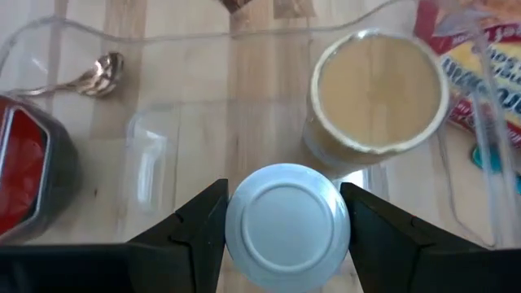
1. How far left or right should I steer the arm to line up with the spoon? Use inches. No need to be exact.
left 6 inches
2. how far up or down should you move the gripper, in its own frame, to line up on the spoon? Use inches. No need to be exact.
up 1 inch
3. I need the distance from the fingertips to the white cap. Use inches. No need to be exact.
roughly 1 inch
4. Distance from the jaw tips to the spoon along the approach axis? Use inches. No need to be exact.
roughly 6 inches
